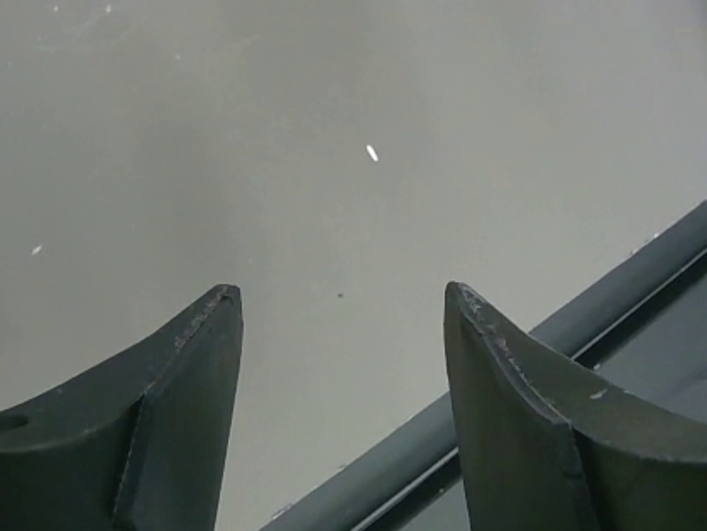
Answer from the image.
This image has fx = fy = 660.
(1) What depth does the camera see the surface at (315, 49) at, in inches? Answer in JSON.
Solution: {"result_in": 10.9}
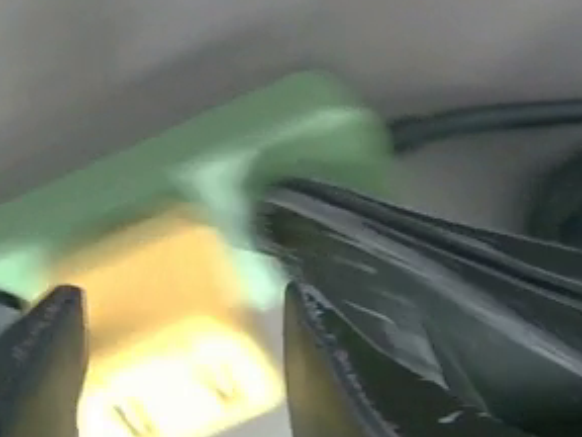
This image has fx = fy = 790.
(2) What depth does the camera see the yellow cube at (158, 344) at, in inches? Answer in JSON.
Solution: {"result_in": 5.9}
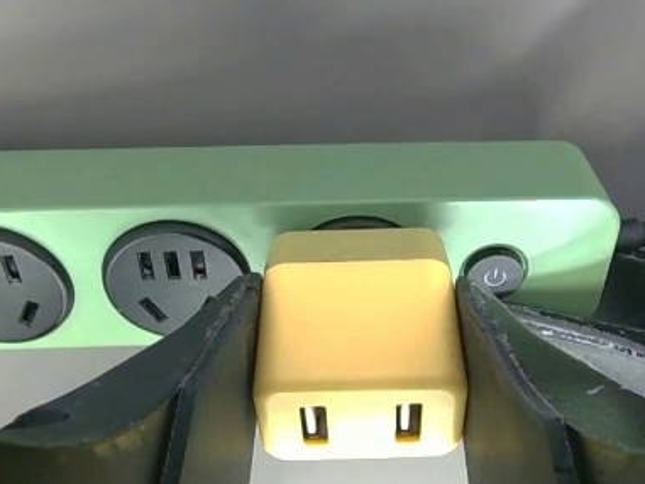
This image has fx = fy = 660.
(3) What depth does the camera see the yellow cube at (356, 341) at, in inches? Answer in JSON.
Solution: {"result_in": 5.0}
